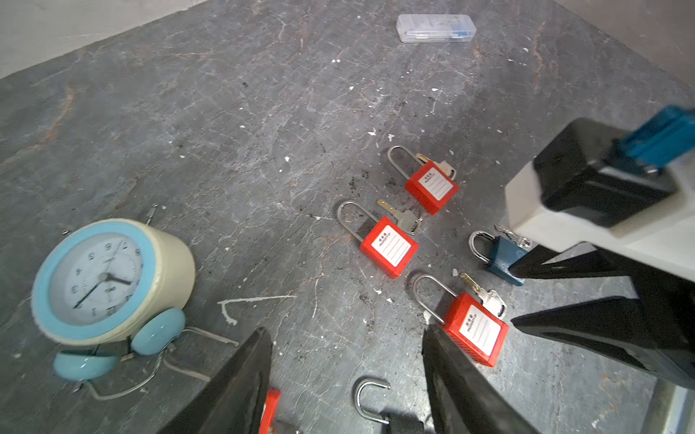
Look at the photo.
Prompt: To move the alarm clock off the picture by the shortest route, should it be slid right or left?
Response: left

Prompt: To slip past the blue padlock @ [505, 254] without contact, should the gripper travel along the right or left part of the frame?
Response: left

Prompt: Suppose the blue padlock @ [505, 254] is rotated so it points at the alarm clock. Does it then point right or left in the camera's view?
Response: left

Prompt: If the photo is rotated 90 degrees clockwise, which ends up farther left: the blue padlock @ [505, 254] or the large red padlock @ [430, 186]?
Response: the blue padlock

Prompt: Would the key @ [406, 220] need a longer hook than the alarm clock to pull it in to the camera?
Response: yes

